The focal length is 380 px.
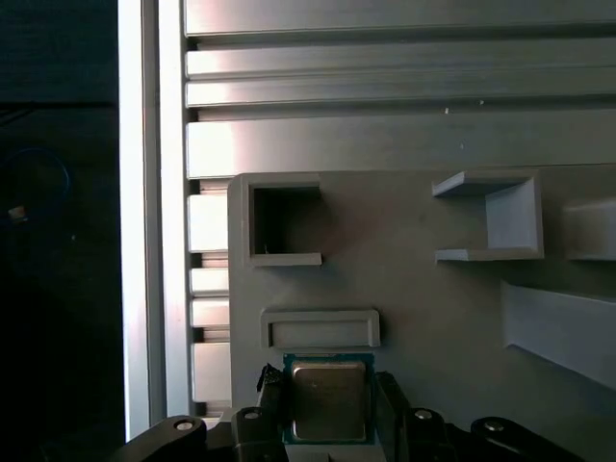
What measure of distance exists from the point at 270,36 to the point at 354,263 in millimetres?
134

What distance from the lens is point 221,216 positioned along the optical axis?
206 mm

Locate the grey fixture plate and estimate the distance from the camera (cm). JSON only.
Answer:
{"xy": [423, 317], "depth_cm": 19.7}

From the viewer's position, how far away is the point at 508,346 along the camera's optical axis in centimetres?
19.6

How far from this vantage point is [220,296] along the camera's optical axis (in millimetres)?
205

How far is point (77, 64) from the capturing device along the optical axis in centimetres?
109.3

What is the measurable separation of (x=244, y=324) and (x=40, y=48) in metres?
1.310

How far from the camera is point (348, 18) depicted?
0.209 metres

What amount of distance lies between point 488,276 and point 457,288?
0.057 feet

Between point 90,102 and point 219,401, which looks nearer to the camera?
point 219,401

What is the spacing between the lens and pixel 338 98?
20.8 cm

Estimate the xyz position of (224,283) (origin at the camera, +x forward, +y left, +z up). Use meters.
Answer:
(0.205, 0.045, -0.026)

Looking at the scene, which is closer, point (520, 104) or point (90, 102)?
point (520, 104)

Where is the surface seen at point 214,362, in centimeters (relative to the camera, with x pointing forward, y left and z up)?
(20.4, 5.1, -6.8)

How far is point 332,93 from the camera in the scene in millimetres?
208

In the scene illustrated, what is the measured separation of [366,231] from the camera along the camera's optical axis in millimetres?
199

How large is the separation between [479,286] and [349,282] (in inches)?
2.67

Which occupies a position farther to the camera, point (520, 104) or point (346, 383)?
point (520, 104)
